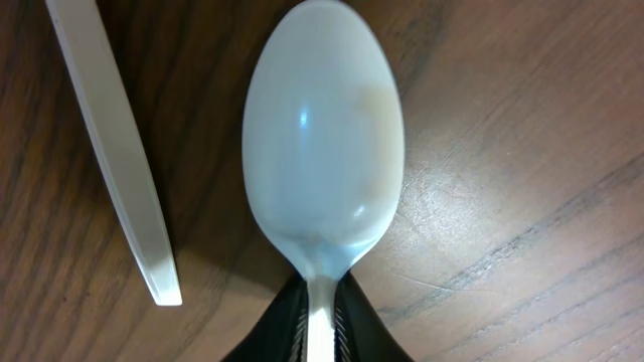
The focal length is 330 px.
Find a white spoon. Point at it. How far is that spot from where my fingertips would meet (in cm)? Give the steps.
Where the fingertips would meet: at (318, 299), depth ≈ 9.5 cm
White spoon: at (323, 137), depth ≈ 7.1 cm
Forward = object depth - fingertip depth = 7.1 - 9.5 = -2.4 cm
Right of the fingertips ≈ 0.1 cm
Down from the fingertips ≈ -4.4 cm
Total distance = √(forward² + right² + down²) = √((-2.4)² + 0.1² + (-4.4)²) = 5.0 cm
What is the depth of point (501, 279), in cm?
9.5
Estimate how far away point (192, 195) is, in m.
0.08
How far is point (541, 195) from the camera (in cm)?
8.2
